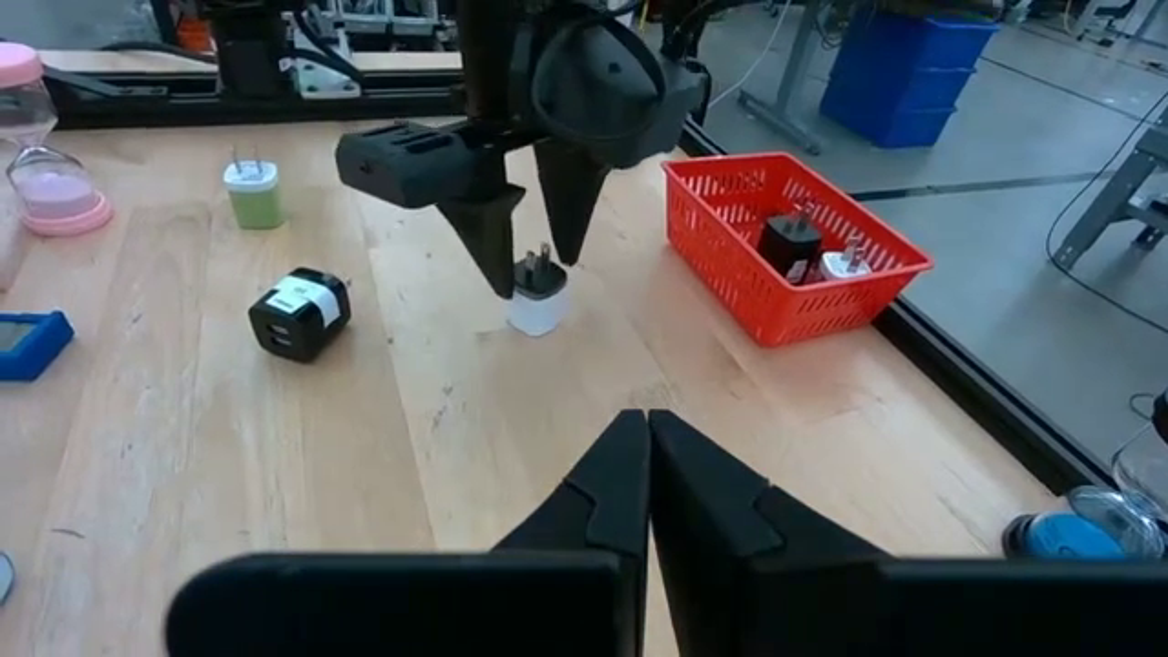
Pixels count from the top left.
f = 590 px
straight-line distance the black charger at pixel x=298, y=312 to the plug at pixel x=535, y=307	12.2 centimeters
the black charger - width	5.1 centimeters
